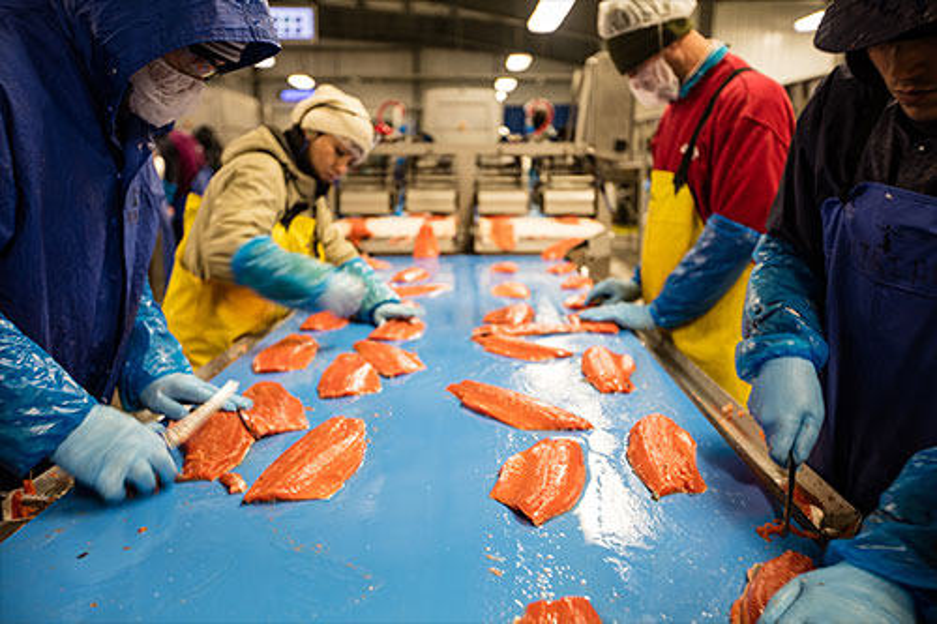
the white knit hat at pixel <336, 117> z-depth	182.5 cm
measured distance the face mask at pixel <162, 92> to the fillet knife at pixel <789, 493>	114.0 cm
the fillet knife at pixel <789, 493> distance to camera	91.0 cm
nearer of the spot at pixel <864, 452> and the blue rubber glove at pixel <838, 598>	The blue rubber glove at pixel <838, 598>
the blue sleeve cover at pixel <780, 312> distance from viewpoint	109.6 cm
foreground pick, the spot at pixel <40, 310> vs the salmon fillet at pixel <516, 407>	The spot at pixel <40, 310>
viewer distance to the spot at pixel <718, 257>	160.4 cm
